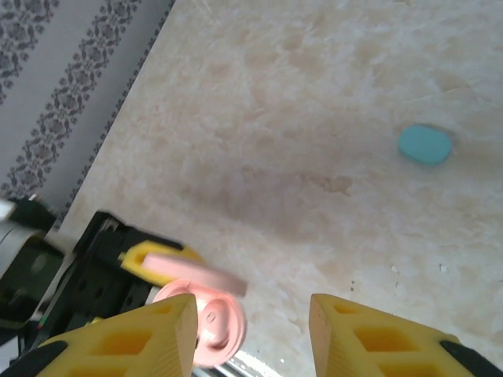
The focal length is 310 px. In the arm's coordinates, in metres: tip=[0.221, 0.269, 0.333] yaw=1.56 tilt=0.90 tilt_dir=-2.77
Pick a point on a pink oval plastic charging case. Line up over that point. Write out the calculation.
Pink oval plastic charging case: at (221, 314)
Going straight down, the gripper lands at: (366, 308)
Gap right in the picture: about -0.048 m
Gap up in the picture: about -0.003 m
Picture right, in the arm's axes = (cos(yaw), sin(yaw)) = (cos(1.56), sin(1.56)) = (0.011, 1.000)
Picture up, in the arm's axes = (-sin(yaw), cos(yaw)) = (-1.000, 0.011)
Move = gap right * picture right + gap up * picture up = -0.048 * (0.011, 1.000) + (-0.003) * (-1.000, 0.011) = (0.002, -0.048) m
Goal = tip + move = (0.221, 0.269) + (0.002, -0.048) = (0.223, 0.221) m
Distance to move = sqrt(0.002^2 + (-0.048)^2) = 0.048 m
Lined up already (within 0.02 m)? 0.048 >= 0.02, so no
